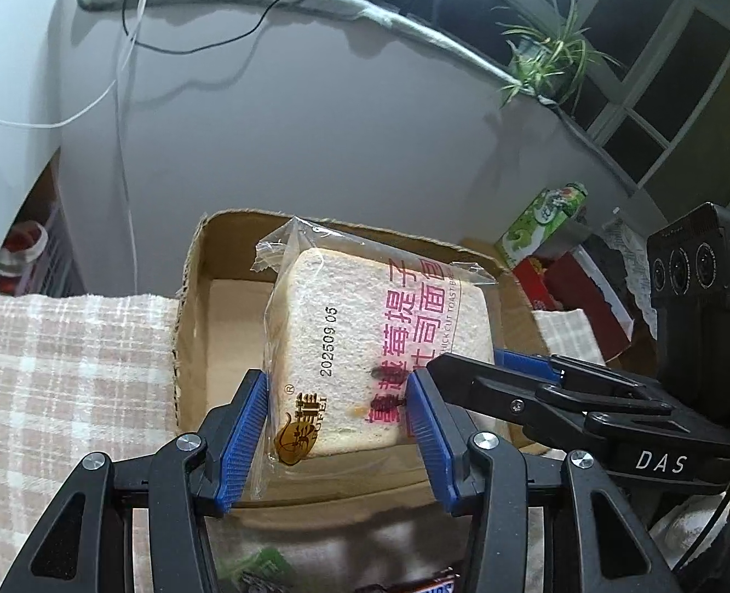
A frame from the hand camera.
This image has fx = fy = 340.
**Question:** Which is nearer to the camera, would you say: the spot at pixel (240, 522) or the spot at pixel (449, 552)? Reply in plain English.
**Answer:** The closer one is the spot at pixel (240, 522).

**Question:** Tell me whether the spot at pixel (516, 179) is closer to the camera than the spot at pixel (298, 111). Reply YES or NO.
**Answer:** NO

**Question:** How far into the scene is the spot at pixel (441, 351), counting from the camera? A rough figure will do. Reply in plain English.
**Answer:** It's 13 centimetres away.

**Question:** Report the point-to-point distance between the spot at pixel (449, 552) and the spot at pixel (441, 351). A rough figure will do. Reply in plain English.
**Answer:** Just about 17 centimetres.

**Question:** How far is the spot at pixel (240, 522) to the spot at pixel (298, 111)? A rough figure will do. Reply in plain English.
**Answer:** About 56 centimetres apart.

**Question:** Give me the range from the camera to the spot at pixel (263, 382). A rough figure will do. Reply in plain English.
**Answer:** Looks like 11 centimetres.

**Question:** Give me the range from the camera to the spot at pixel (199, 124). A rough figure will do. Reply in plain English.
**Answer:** About 45 centimetres from the camera.

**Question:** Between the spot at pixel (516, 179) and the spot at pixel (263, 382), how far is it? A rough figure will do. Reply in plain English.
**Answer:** Best guess: 84 centimetres.

